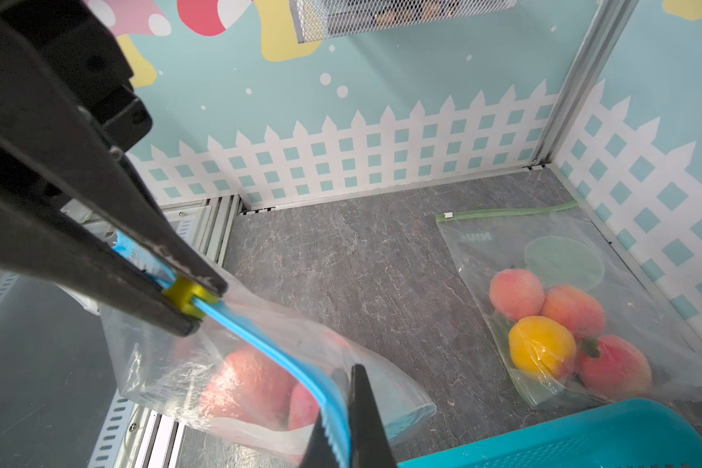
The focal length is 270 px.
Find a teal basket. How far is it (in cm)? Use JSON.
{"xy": [623, 446], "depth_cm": 28.6}
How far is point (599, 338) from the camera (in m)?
0.34
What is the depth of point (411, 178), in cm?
67.4
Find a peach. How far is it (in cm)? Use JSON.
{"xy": [514, 286], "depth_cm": 39.3}
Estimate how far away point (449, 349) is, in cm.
40.9
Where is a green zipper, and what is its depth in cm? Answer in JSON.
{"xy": [485, 213], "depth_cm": 52.9}
